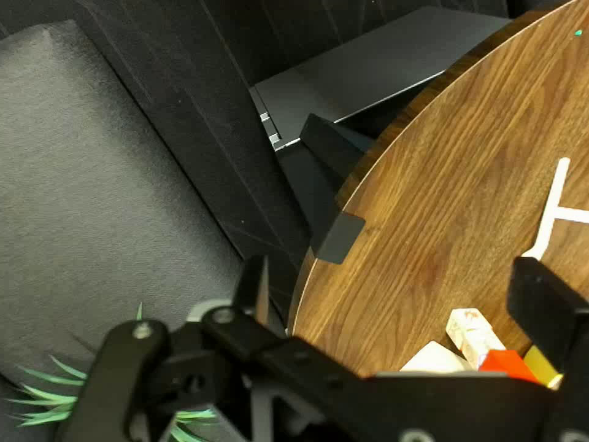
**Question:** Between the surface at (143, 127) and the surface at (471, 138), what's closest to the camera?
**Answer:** the surface at (471, 138)

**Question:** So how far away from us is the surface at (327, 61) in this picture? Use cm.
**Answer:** 117.4cm

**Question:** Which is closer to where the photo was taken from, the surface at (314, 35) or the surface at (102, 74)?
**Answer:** the surface at (102, 74)

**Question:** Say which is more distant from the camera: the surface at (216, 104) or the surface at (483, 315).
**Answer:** the surface at (216, 104)

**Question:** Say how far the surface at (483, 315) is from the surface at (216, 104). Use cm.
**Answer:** 104.8cm

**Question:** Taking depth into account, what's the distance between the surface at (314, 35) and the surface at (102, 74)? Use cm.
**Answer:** 58.7cm

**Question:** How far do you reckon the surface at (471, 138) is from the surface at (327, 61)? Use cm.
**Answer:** 86.9cm

